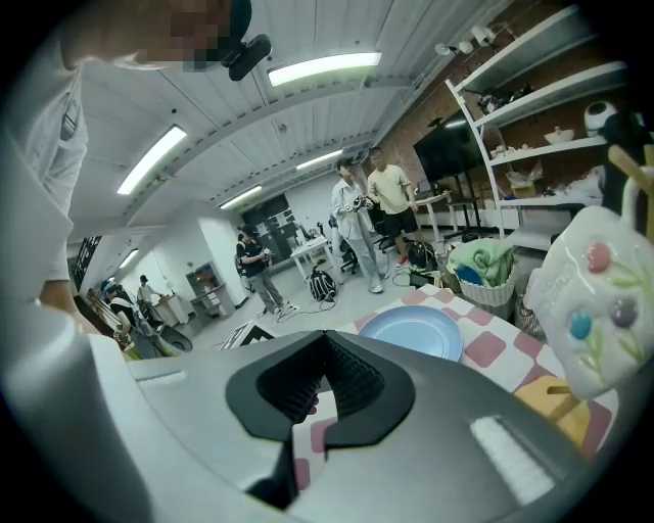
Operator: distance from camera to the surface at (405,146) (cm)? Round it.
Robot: Approximately 272 centimeters.
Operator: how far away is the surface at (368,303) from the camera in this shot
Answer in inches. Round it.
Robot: Maybe 64 inches.
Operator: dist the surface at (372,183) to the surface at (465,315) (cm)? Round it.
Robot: About 194 centimeters, straight-line.
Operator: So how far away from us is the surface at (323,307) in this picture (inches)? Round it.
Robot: It's roughly 75 inches from the lens.
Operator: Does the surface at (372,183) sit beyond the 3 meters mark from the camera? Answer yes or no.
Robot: No.
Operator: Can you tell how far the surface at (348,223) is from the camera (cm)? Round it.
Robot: Maybe 168 centimeters.
